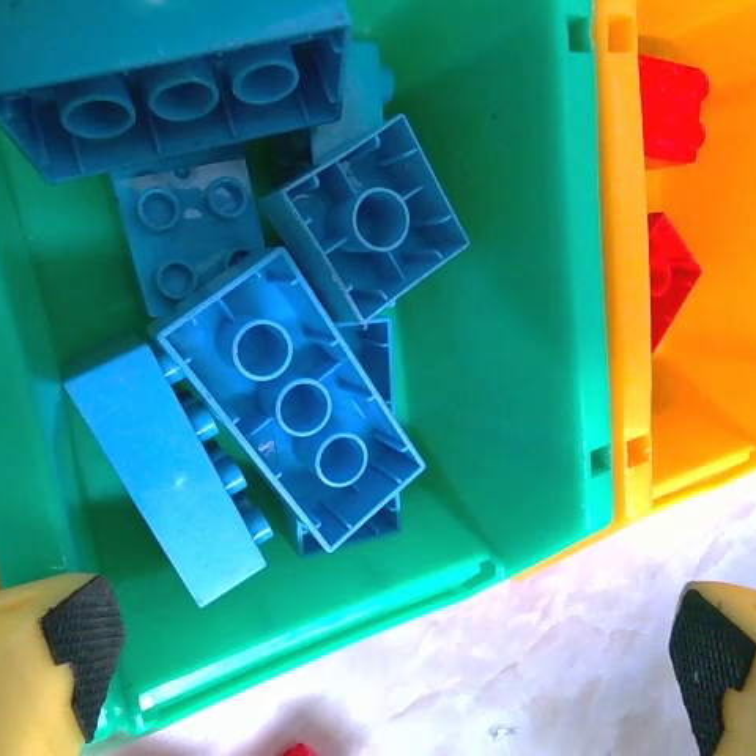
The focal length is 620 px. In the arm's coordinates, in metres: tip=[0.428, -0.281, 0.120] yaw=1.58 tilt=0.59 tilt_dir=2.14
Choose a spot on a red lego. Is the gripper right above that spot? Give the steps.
Red lego: pixel (674, 90)
Going straight down, the gripper lands at: (280, 507)
Offset right in the image ≈ 0.147 m
Offset up in the image ≈ 0.115 m
Image right, in the arm's axes = (cos(yaw), sin(yaw)) = (cos(1.58), sin(1.58)) = (-0.009, 1.000)
Image up, in the arm's axes = (-sin(yaw), cos(yaw)) = (-1.000, -0.009)
Move = offset right × image right + offset up × image up = 0.147 × (-0.009, 1.000) + 0.115 × (-1.000, -0.009) = (-0.116, 0.146) m
New position = tip + move = (0.428, -0.281) + (-0.116, 0.146) = (0.312, -0.135) m
Distance to move = √((-0.116)² + 0.146²) = 0.186 m
Lined up (within 0.02 m)? 0.186 ≥ 0.02, so no
